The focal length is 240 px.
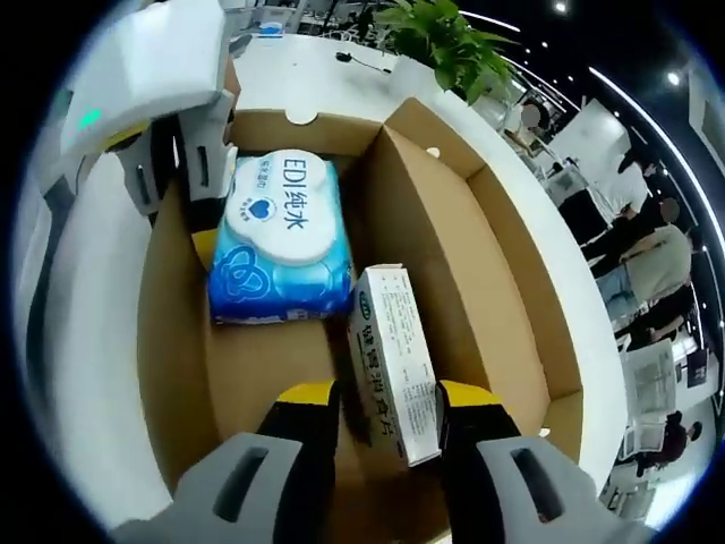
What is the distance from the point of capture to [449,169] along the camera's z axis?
0.830 feet

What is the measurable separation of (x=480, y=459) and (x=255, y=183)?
191 mm

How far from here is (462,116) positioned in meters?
0.695

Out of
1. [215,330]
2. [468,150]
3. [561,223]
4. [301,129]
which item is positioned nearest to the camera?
[215,330]

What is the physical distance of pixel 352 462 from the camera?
0.449ft

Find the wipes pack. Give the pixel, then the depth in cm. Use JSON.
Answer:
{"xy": [276, 244], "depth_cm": 13.0}

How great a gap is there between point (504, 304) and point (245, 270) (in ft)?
0.610

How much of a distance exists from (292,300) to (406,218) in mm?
94

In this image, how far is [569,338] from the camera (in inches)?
7.08

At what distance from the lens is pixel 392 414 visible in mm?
110

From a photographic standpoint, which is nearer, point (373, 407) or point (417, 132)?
point (373, 407)

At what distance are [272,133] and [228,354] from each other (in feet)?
0.587

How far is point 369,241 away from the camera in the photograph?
20.4 centimetres

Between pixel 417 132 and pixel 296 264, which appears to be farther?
pixel 417 132

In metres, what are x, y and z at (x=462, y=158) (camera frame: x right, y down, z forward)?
(0.102, -0.144, 0.251)

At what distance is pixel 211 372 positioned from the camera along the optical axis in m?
0.129

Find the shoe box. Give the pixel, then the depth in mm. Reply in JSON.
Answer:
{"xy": [453, 227], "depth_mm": 163}

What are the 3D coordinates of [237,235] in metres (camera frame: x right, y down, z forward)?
(-0.085, -0.025, 0.125)

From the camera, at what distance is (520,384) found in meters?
0.134
